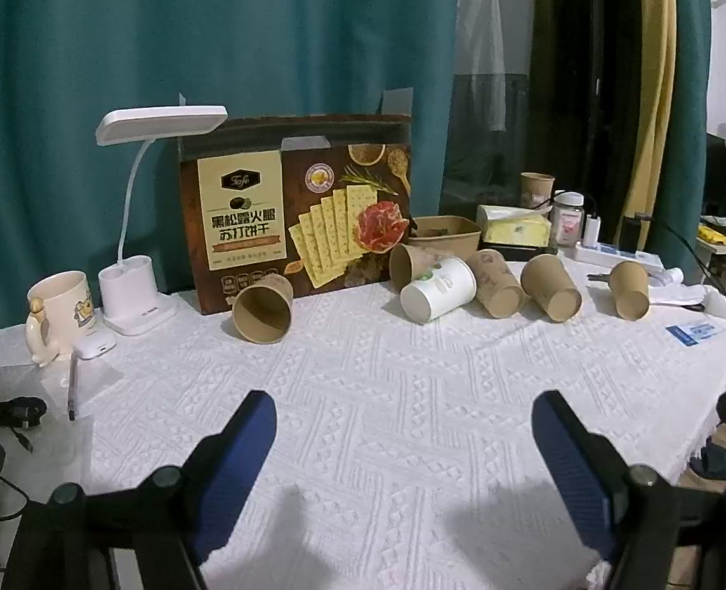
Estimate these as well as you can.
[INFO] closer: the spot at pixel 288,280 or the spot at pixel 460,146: spot at pixel 288,280
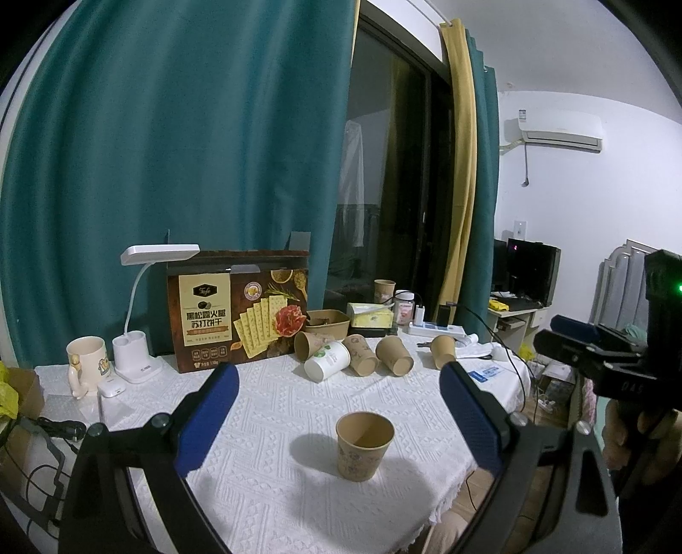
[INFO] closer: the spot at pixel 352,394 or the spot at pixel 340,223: spot at pixel 352,394
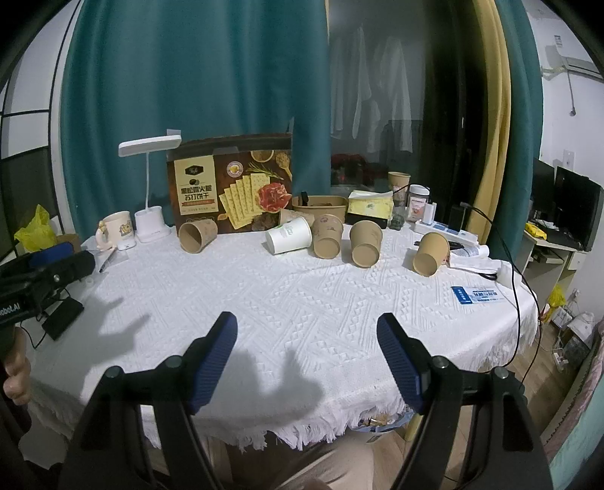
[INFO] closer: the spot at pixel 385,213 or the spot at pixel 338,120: spot at pixel 385,213
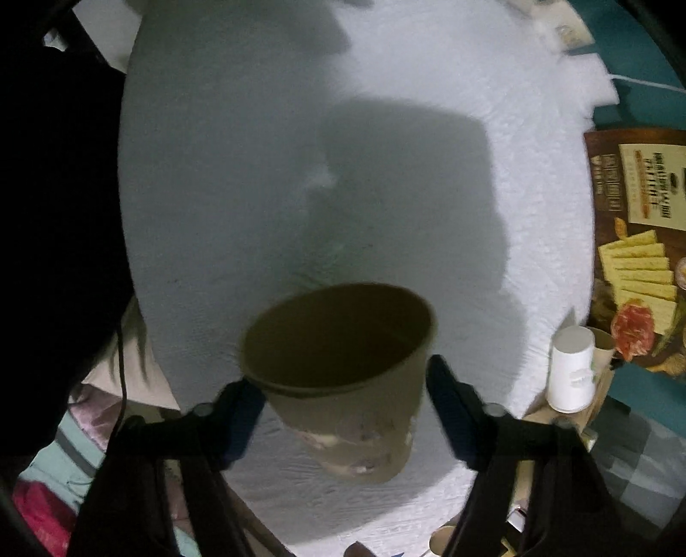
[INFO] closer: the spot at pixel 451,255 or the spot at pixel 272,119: spot at pixel 272,119
